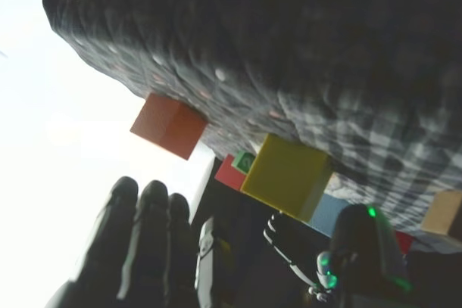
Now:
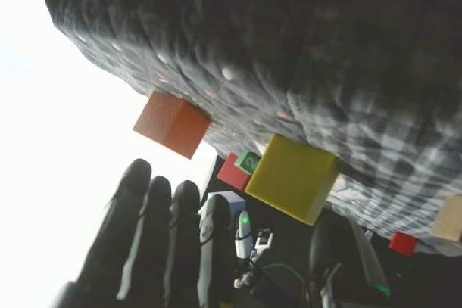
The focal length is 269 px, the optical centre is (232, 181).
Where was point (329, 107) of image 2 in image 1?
[318, 106]
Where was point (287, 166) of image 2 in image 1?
[281, 164]
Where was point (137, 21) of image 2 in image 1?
[133, 24]
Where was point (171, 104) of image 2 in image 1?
[167, 105]
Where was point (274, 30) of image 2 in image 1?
[264, 31]
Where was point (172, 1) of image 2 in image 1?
[166, 4]
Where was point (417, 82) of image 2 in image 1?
[401, 79]
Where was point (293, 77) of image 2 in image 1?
[283, 77]
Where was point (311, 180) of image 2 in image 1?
[305, 178]
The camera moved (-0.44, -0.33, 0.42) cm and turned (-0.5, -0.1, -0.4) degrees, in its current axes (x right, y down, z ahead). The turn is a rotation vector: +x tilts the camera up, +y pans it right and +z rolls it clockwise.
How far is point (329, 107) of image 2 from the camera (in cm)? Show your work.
Same point in image 1: (318, 106)
Lens distortion: small
Without the rotation = (318, 106) rotated by (0.5, 0.1, 0.4) degrees = (319, 104)
Disparity in x = 319 − 329 = -10 px
Pixels from centre = 319 − 232 = 87 px
Depth = (focal length × move right − pixels from centre × move ahead) / disparity = (269 × (-0.44) − 87 × 0.42) / (-10) = (-118.36 − 36.54) / (-10) = -154.9 / (-10) = 15.5 cm
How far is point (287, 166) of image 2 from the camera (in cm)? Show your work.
Same point in image 1: (281, 164)
Lens distortion: small
Without the rotation = (281, 164) rotated by (0.5, 0.1, 0.4) degrees = (282, 162)
Disparity in x = 282 − 287 = -5 px, too small to triangulate
Depth ≈ 25.2 cm
